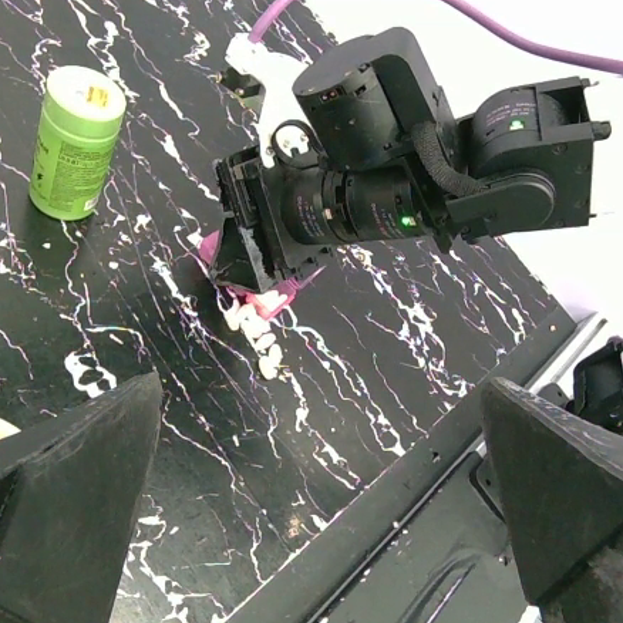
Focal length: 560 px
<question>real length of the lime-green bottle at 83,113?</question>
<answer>I'd put the lime-green bottle at 83,113 at 114 mm.</answer>
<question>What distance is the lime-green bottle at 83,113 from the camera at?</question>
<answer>It's 353 mm away.</answer>
